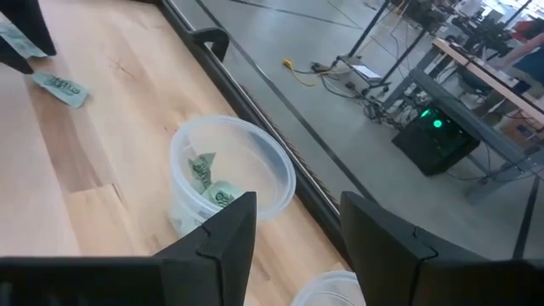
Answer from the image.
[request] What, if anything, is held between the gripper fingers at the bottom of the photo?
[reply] Nothing.
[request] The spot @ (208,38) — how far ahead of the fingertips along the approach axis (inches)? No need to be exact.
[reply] 16 inches
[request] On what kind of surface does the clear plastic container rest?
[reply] It rests on a light wooden tabletop.
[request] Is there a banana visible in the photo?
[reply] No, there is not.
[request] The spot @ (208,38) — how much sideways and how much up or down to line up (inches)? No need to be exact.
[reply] left 5 inches, up 3 inches
